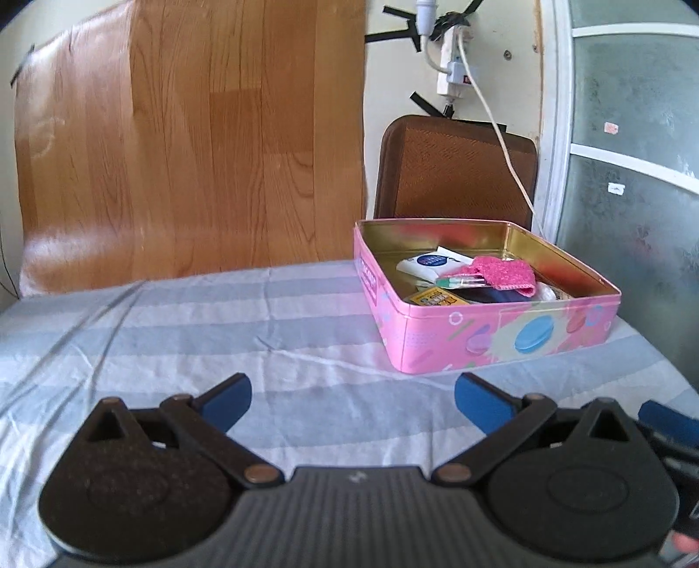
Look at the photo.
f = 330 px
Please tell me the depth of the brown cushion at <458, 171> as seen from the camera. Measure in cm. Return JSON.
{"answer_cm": 57.3}
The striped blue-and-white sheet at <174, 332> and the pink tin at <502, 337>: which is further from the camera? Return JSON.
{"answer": "striped blue-and-white sheet"}
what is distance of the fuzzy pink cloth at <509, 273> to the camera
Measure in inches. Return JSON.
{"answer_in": 14.7}
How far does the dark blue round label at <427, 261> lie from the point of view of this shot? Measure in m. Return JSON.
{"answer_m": 0.512}
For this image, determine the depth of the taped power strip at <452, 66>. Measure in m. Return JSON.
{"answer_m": 0.431}
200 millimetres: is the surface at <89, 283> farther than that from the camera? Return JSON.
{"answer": true}
